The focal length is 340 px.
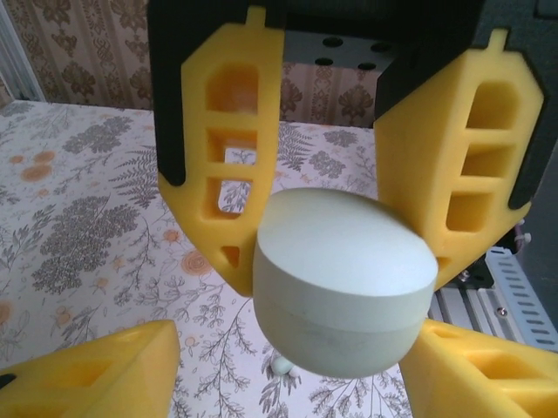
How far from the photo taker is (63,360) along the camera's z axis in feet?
0.222

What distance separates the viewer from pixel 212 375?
0.301 metres

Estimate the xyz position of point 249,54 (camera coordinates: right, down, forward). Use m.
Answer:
(-0.006, -0.030, 0.066)

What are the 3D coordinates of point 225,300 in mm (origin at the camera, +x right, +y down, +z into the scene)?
(-60, 96, 358)

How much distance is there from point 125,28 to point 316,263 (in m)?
0.708

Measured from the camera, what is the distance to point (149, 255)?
1.297ft

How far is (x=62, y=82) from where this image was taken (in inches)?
27.39

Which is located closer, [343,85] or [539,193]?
[539,193]

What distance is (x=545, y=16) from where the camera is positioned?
65mm

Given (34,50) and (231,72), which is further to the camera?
(34,50)

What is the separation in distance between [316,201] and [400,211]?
24mm

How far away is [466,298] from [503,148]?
0.356 metres

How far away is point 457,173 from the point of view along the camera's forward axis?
76 millimetres

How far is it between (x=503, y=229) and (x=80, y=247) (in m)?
0.433

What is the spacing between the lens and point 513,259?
0.420 m

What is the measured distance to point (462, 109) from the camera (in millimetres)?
71

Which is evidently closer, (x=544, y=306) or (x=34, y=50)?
(x=544, y=306)

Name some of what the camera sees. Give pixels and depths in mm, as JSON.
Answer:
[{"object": "case", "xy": [345, 279], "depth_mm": 61}]
